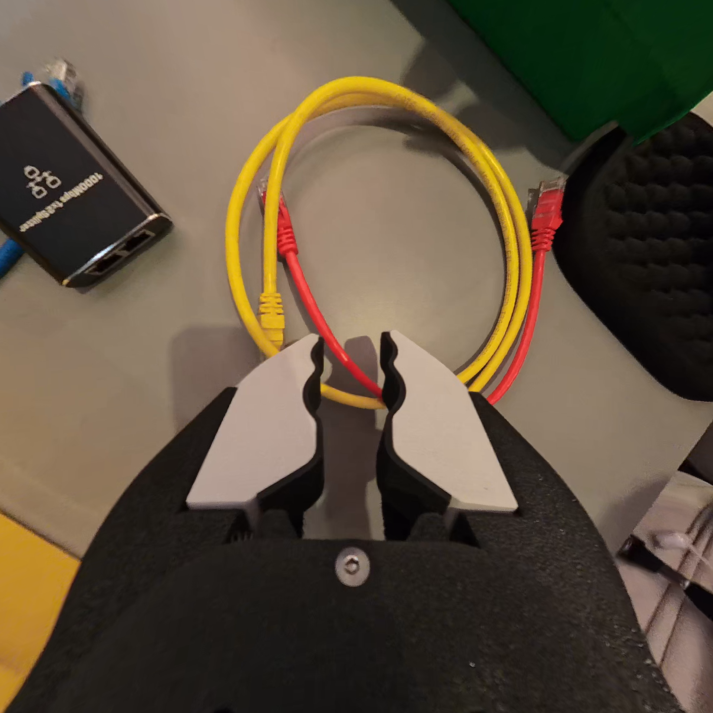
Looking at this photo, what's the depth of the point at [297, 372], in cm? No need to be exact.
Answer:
10
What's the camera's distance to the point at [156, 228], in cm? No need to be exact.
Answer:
14
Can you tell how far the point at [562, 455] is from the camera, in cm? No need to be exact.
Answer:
19
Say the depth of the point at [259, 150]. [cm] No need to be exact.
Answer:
14
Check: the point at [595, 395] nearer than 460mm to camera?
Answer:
Yes
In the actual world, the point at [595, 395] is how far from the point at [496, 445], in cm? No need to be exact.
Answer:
17
